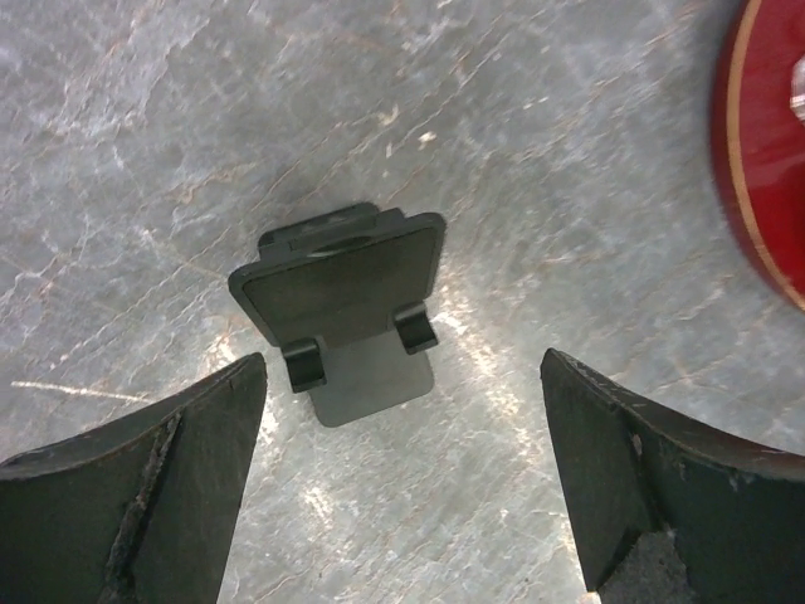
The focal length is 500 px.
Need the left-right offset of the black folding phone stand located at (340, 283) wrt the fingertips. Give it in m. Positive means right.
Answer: -0.021
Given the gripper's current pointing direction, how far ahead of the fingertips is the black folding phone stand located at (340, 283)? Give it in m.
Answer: 0.029
